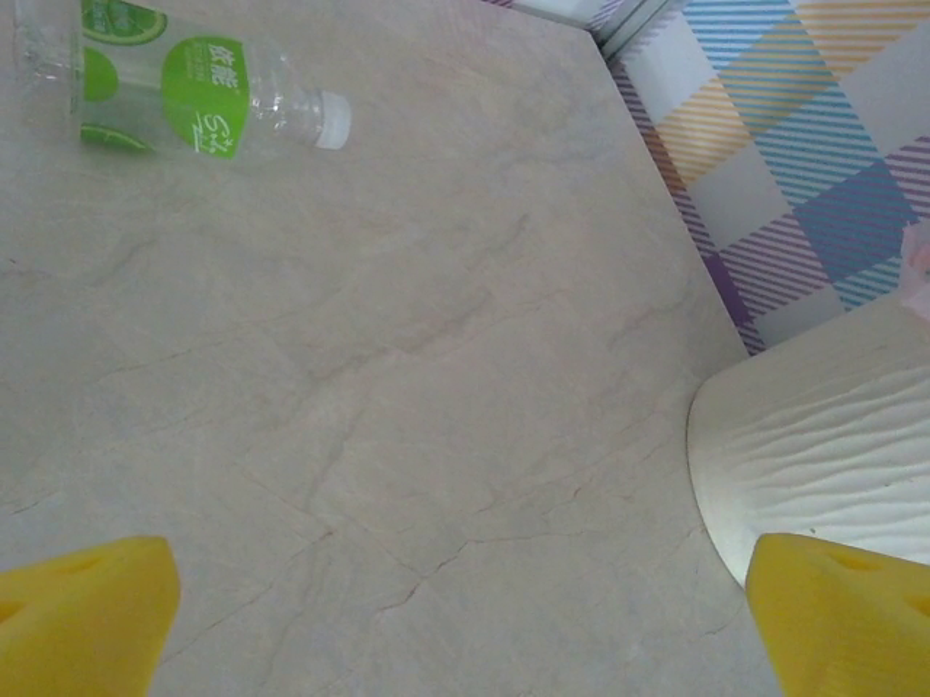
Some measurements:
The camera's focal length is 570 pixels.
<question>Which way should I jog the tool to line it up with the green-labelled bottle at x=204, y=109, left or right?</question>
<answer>left</answer>
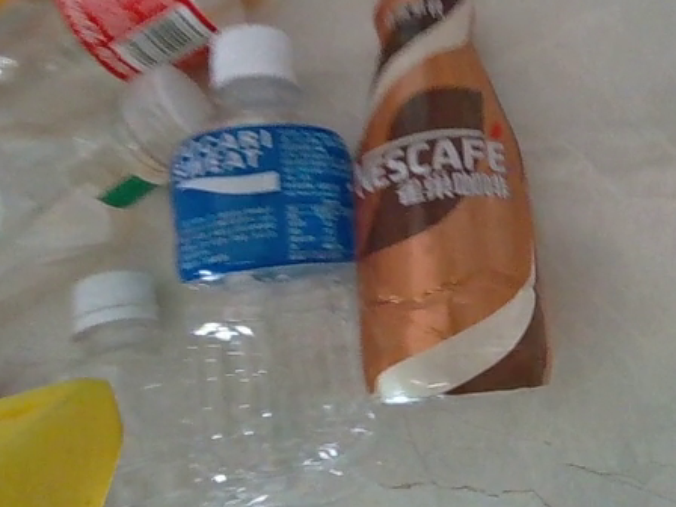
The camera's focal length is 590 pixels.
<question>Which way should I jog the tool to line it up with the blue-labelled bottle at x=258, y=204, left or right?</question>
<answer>left</answer>
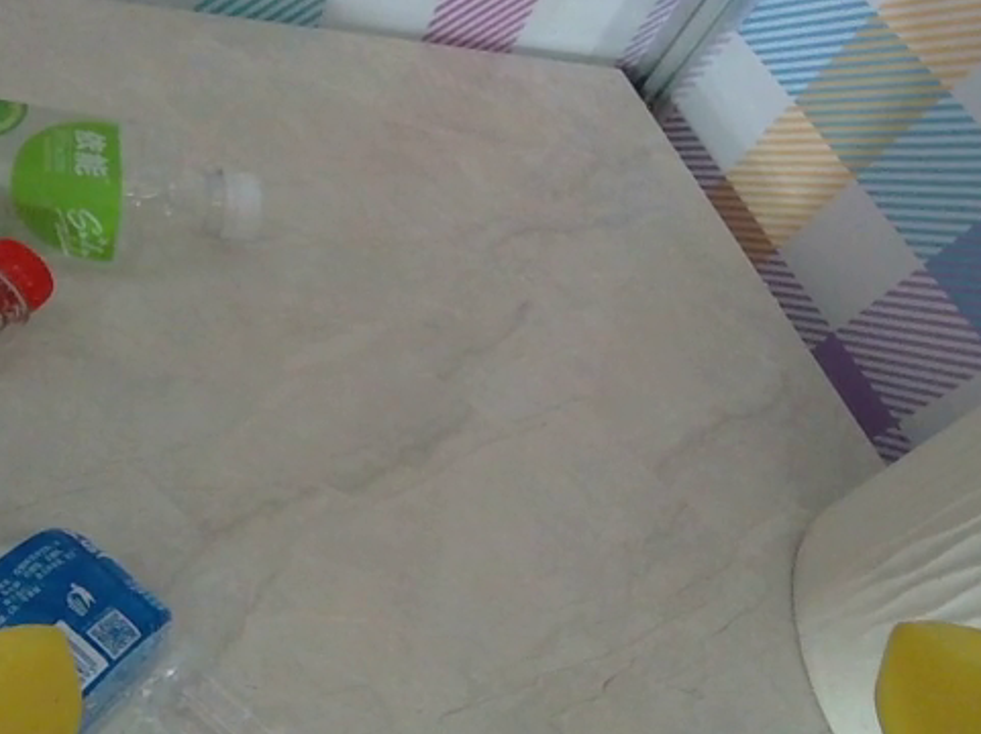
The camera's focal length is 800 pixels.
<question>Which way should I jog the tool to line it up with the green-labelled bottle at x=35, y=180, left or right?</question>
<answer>left</answer>
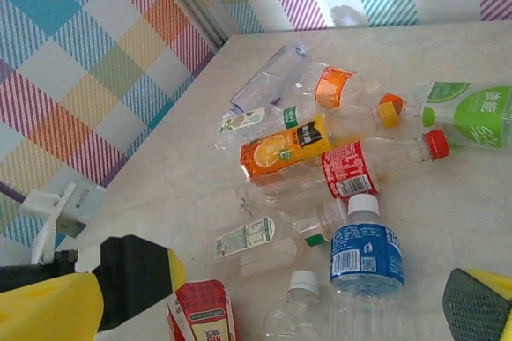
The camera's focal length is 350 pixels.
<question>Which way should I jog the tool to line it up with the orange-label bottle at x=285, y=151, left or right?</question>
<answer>right</answer>
